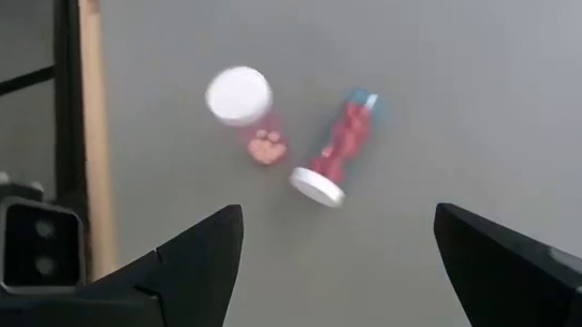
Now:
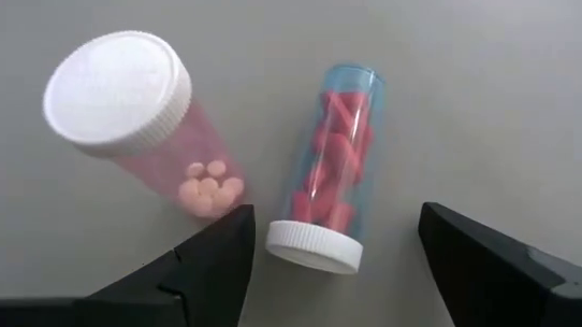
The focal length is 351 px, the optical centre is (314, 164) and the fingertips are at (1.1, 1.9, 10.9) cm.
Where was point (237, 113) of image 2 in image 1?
[292, 105]
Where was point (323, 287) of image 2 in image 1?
[318, 211]
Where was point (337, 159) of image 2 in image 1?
[342, 143]
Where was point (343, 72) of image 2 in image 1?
[359, 93]
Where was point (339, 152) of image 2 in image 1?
[344, 139]
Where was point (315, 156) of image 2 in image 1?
[329, 139]
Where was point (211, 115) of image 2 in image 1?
[276, 103]
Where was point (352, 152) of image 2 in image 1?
[353, 140]
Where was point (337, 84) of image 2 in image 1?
[354, 99]
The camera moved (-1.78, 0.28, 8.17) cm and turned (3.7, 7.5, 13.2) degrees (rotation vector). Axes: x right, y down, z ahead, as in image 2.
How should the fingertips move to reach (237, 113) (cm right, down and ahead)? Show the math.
In image 1: (292, 105)
Lens distortion: small
Without the rotation = (292, 105) rotated by (-3.7, -7.5, -13.2) degrees = (235, 139)
Shift in y = 139 - 113 = 26 px
Pixels from centre = 139 - 164 = -25 px
Depth = (focal length · move down - pixels from centre · move ahead) / shift = (351 · 0.28 - (-25) · 8.17) / 26 = (98.28 - (-204.25)) / 26 = 302.53 / 26 = 11.6 cm
Right of the camera = (x - centre x) · depth / focal length = (237 - 314) · 11.6 / 351 = -2.5 cm
Down from the camera = (y - centre y) · depth / focal length = (113 - 164) · 11.6 / 351 = -1.7 cm
Offset = (right, down, depth) - fingertips = (-2.5, -1.7, 11.6) - (1.1, 1.9, 10.9) = (-3.6, -3.6, 0.7) cm
Between the fingers? no
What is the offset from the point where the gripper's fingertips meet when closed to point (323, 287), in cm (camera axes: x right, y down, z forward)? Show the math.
In image 1: (318, 211)
Lens distortion: small
Without the rotation = (318, 211) rotated by (-3.7, -7.5, -13.2) degrees = (286, 238)
Shift in y = 238 - 287 = -49 px
Pixels from centre = 238 - 164 = 74 px
Depth = (focal length · move down - pixels from centre · move ahead) / shift = (351 · 0.28 - 74 · 8.17) / (-49) = (98.28 - 604.58) / (-49) = -506.3 / (-49) = 10.3 cm
Right of the camera = (x - centre x) · depth / focal length = (323 - 314) · 10.3 / 351 = 0.3 cm
Down from the camera = (y - centre y) · depth / focal length = (287 - 164) · 10.3 / 351 = 3.6 cm
Offset = (right, down, depth) - fingertips = (0.3, 3.6, 10.3) - (1.1, 1.9, 10.9) = (-0.8, 1.7, -0.6) cm
Between the fingers? maybe
